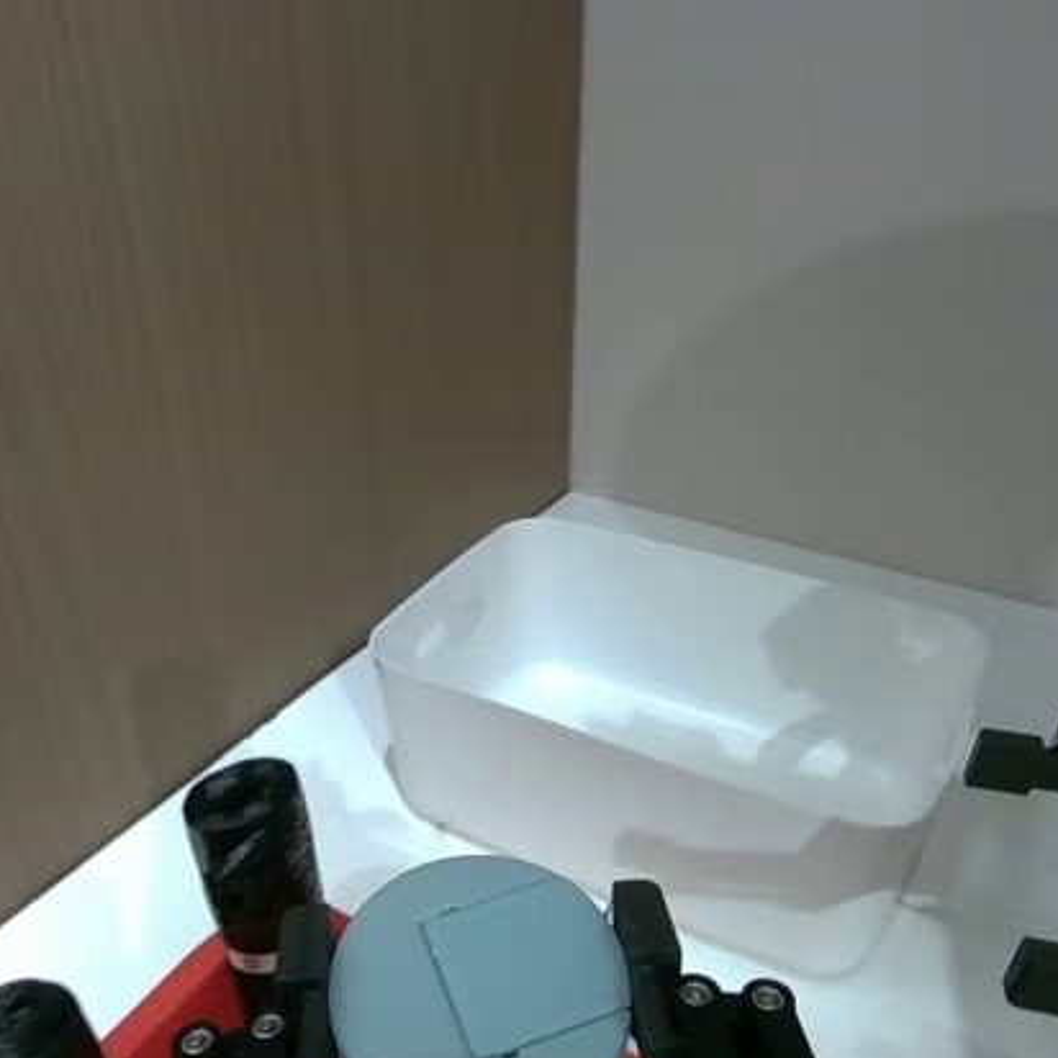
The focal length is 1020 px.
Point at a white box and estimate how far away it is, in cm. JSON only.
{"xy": [722, 730], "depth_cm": 66.0}
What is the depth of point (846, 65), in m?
0.686
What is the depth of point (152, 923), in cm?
55.2
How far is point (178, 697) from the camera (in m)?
0.623
